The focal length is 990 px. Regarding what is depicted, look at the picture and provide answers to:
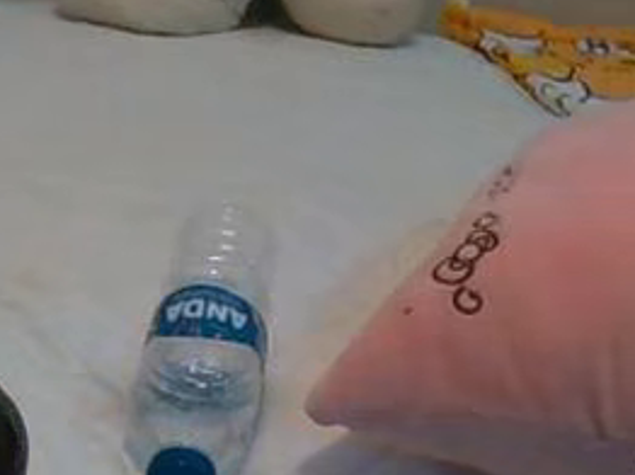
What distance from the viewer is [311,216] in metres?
0.74

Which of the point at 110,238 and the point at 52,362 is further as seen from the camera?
the point at 110,238

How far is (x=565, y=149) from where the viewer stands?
489 millimetres

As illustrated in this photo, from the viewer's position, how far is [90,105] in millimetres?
937

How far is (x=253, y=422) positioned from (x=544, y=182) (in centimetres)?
17.0

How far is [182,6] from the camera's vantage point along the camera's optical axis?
1293 millimetres

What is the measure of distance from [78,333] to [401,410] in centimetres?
21.3

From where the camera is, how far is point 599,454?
36.9 centimetres

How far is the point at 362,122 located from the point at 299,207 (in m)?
0.26

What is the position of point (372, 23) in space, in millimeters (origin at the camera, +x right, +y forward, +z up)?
(68, 1344, 273)

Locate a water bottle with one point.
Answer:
(197,352)

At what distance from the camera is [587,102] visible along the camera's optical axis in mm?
1175

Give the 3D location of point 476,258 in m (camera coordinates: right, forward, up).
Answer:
(0.065, 0.416, -0.010)

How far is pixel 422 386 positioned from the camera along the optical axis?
39.2 centimetres

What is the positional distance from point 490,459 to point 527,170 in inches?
5.81

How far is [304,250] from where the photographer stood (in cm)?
68.1

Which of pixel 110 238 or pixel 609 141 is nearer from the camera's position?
pixel 609 141
